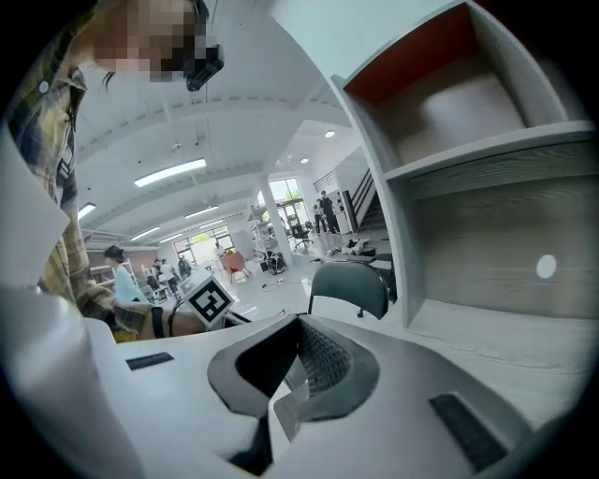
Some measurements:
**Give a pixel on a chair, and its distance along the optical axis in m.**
(351,282), 0.58 meters

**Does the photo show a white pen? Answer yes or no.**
no

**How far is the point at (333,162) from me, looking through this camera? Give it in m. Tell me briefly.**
Estimated at 4.21 meters.

